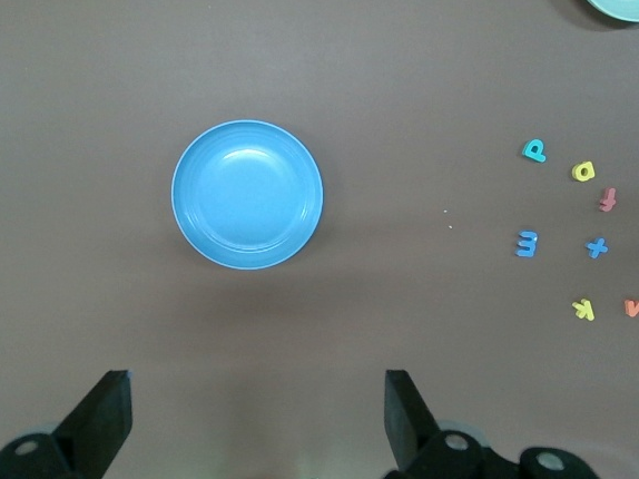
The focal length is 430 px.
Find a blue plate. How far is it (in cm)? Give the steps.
Pixel: (246, 186)
Edges: (171, 194), (322, 194)
Size in pixels = 322 - 171 = 151 px
True size ≈ 19.7 cm
Depth = focal length · true size / size in pixels = 430 · 19.7 / 151 = 56.1 cm
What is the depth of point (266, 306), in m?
0.619
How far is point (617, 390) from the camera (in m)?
0.658
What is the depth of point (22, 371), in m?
0.631
